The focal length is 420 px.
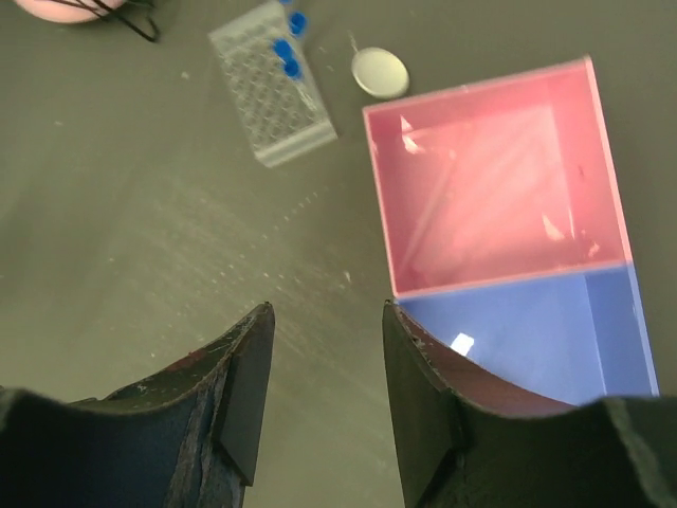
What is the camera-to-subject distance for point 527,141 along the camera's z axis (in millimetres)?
369

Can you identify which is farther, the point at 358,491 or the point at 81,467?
the point at 358,491

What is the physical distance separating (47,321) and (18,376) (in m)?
0.071

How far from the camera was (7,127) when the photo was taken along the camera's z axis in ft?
1.545

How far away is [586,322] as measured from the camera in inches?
13.94

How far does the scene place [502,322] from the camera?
0.366 m

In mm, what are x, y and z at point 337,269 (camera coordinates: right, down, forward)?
(0, 11, 397)

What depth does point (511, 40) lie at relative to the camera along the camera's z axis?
0.377 metres

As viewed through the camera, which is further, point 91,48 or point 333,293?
point 91,48

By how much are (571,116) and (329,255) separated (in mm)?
236

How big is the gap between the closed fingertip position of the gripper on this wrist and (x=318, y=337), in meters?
0.255

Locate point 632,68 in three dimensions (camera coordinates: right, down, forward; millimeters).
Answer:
(257, -165, 358)

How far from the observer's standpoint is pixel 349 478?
15.24 inches

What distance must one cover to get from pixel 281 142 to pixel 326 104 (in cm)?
6.6

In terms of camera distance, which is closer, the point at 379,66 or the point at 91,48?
the point at 379,66

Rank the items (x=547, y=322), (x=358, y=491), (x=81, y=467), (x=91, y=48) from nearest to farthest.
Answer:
1. (x=81, y=467)
2. (x=547, y=322)
3. (x=358, y=491)
4. (x=91, y=48)

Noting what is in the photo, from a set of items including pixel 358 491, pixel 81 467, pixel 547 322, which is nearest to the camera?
pixel 81 467

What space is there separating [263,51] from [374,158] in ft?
0.545

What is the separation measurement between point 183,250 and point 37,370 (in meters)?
0.219

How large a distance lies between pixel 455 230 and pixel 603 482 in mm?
355

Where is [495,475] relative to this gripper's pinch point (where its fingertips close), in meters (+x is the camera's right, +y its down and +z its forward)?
(0.025, 0.009, -0.094)

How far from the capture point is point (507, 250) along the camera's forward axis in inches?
14.50

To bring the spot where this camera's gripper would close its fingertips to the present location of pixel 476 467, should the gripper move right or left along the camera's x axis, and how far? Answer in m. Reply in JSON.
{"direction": "right", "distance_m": 0.024}

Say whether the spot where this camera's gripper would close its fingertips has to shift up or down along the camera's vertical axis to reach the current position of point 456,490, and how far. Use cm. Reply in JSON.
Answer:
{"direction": "down", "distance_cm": 1.9}

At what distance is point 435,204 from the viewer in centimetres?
38.1

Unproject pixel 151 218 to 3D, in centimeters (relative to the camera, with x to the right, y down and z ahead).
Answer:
(-19.6, -4.1, 43.4)

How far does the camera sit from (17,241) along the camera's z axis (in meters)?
0.463
